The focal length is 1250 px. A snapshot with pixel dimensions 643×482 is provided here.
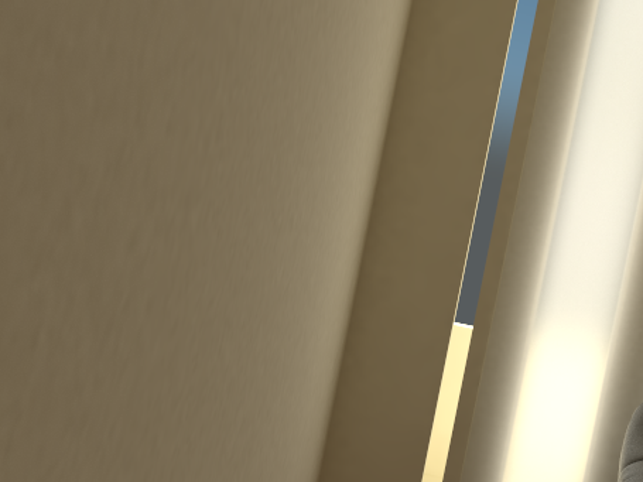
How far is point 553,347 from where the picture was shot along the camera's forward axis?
4.23 metres

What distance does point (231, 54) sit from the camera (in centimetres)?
184

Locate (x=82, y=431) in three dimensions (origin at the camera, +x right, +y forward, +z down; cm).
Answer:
(-28, 150, 22)

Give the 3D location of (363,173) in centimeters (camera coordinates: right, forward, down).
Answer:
(13, 385, -21)

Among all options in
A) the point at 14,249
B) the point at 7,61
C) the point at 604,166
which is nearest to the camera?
the point at 7,61

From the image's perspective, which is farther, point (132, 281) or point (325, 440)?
point (325, 440)

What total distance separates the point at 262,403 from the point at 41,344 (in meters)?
1.53

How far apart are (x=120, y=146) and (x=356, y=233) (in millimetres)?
2607

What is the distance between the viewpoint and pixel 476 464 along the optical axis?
4.29m

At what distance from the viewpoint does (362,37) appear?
320 centimetres

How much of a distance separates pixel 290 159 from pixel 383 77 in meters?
1.41

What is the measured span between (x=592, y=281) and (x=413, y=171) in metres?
0.72

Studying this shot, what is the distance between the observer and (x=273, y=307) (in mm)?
2676

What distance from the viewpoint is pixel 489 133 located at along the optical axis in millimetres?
4247

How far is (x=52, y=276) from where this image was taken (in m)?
1.28

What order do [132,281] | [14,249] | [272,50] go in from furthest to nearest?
[272,50] > [132,281] > [14,249]

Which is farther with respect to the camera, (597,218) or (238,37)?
(597,218)

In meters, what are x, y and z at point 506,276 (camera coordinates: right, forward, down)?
(0.63, 4.24, 0.12)

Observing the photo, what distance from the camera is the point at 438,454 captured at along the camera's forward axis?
19.2 feet

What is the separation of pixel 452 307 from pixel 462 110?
2.21 feet

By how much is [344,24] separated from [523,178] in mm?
1538

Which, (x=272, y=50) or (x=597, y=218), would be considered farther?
(x=597, y=218)

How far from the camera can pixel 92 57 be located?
1262mm
